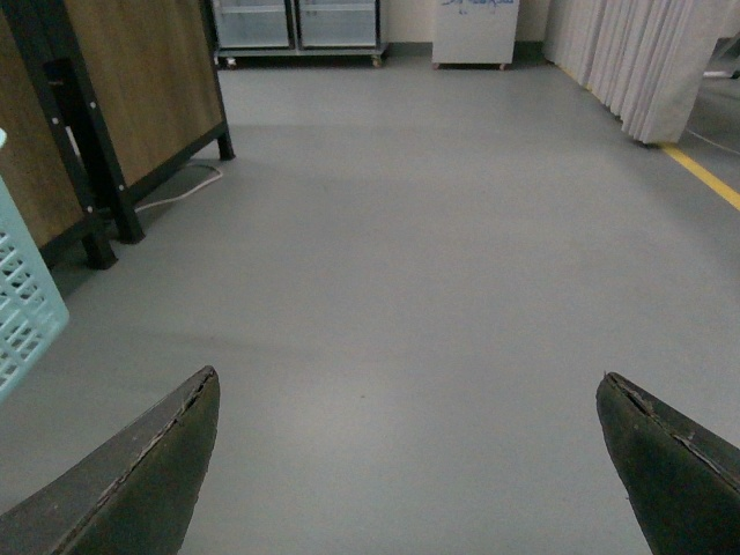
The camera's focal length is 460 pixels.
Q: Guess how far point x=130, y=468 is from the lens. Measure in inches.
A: about 2.7 in
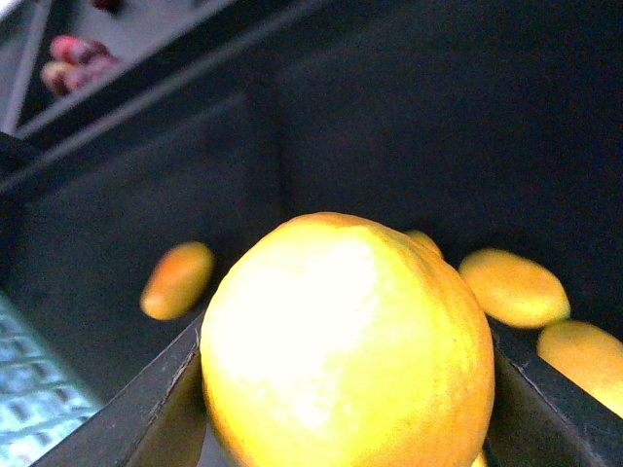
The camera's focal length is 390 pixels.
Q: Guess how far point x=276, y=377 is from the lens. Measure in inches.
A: about 2.6 in
